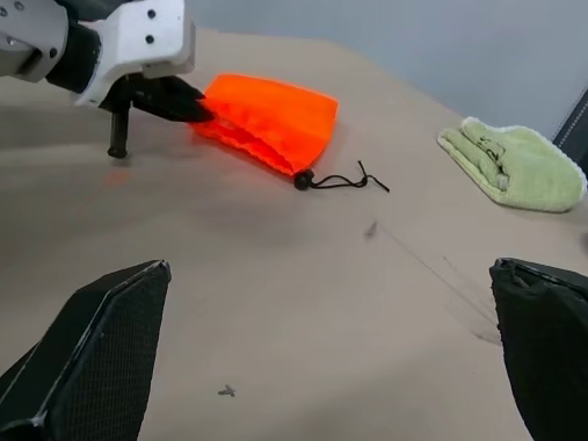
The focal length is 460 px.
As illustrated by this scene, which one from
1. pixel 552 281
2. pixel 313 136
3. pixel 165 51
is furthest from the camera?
pixel 313 136

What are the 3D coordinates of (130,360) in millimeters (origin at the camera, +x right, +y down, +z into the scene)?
(-28, 24, 77)

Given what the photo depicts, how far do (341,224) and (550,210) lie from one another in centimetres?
27.3

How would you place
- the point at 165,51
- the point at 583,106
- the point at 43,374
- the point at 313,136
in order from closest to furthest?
1. the point at 43,374
2. the point at 165,51
3. the point at 313,136
4. the point at 583,106

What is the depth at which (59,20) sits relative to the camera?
30.7 centimetres

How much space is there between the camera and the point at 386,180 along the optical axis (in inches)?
18.79

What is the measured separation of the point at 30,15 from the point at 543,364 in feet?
1.112

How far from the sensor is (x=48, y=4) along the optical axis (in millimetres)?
304

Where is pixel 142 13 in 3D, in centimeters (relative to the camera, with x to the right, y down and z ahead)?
(-10.3, -14.1, 31.0)

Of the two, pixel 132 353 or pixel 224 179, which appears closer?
pixel 132 353

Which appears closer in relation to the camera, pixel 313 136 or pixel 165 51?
pixel 165 51

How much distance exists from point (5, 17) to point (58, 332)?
11.46 inches

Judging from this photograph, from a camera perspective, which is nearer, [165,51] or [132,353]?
[132,353]

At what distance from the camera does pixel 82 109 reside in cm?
43.2

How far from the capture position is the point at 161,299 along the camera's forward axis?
0.323 ft

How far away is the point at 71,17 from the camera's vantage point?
332 millimetres

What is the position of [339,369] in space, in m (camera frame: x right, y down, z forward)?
(0.026, 0.087, 0.263)

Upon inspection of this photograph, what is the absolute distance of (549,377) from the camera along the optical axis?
0.076 metres

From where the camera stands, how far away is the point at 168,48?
30.5 centimetres

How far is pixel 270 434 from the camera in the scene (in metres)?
0.219

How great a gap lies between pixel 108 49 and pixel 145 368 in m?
0.294

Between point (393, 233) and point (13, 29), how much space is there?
0.313 metres

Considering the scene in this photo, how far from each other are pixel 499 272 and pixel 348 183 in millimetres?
350
